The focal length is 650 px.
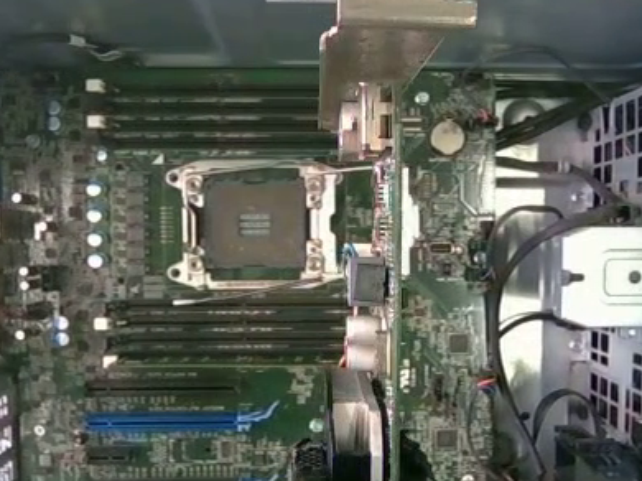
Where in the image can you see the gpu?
(361, 450)

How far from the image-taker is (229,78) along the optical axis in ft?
1.257

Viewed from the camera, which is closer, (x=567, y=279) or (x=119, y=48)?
(x=567, y=279)

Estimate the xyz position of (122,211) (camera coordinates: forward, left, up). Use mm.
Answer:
(382, 116, 16)

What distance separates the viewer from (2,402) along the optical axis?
14.30 inches

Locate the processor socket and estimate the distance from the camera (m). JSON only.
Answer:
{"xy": [254, 219], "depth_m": 0.383}

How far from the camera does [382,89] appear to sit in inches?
5.76

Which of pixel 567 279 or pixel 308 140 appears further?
pixel 308 140

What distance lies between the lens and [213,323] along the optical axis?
382 millimetres

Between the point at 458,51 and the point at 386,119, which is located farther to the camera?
the point at 458,51

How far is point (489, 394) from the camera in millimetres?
387

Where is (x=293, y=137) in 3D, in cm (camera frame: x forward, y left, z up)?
(38.3, 1.6, 6.0)

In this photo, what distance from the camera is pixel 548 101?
40.4 cm

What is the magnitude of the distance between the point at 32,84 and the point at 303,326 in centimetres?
21.2

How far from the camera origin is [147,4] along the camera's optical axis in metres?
0.282

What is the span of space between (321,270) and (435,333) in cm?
7.9

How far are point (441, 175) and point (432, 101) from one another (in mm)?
44

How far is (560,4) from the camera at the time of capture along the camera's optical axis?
26.2 cm

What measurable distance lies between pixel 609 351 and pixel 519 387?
0.197ft
